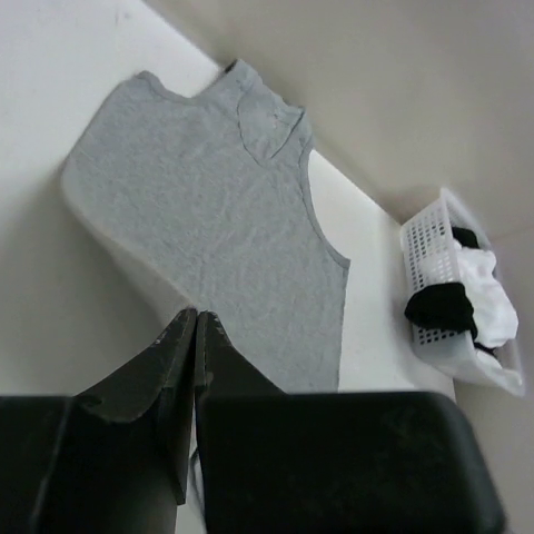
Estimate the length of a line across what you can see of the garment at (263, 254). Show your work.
Actual size ≈ 43.8 cm
Edge pixels: (124, 82), (341, 350)
Size in the image = √((341 - 124)² + (350 - 82)²) = 345 px
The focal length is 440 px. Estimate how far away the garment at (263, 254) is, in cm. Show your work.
Distance = focal length · actual size / size in the image = 440 · 43.8 / 345 = 55.9 cm
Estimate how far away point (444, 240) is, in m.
0.761
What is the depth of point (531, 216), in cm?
84.6
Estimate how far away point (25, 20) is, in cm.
41.1
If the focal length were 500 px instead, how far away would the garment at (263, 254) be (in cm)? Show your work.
Distance = focal length · actual size / size in the image = 500 · 43.8 / 345 = 63.5 cm
